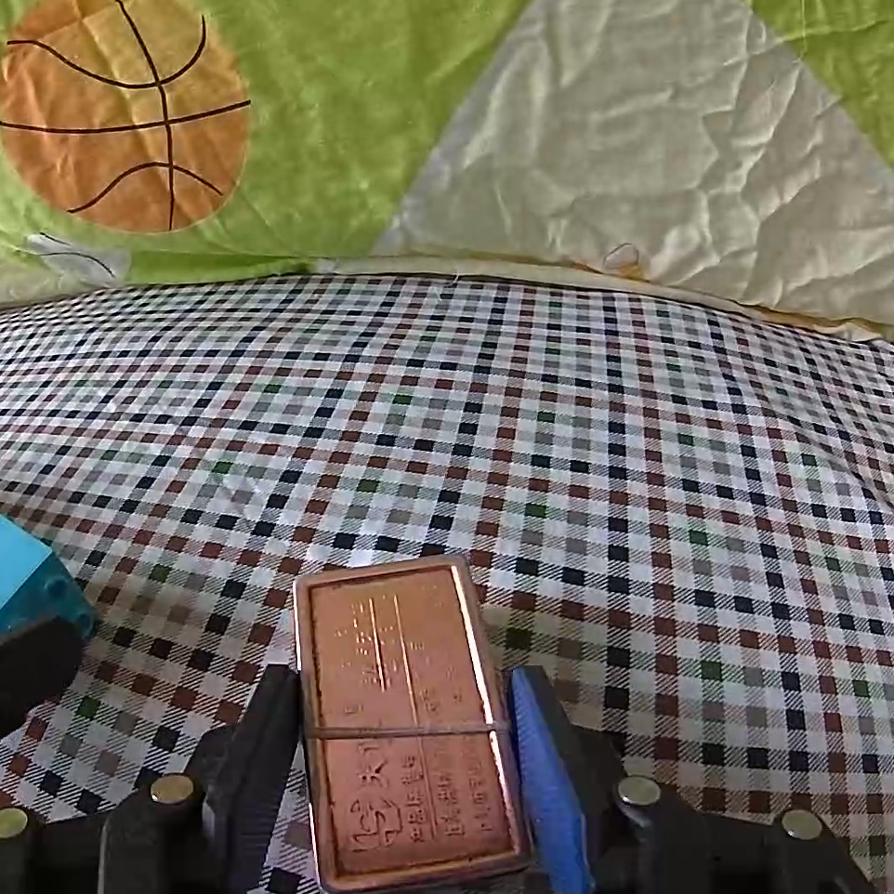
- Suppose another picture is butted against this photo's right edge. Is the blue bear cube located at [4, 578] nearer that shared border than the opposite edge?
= no
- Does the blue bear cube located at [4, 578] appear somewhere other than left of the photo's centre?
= no
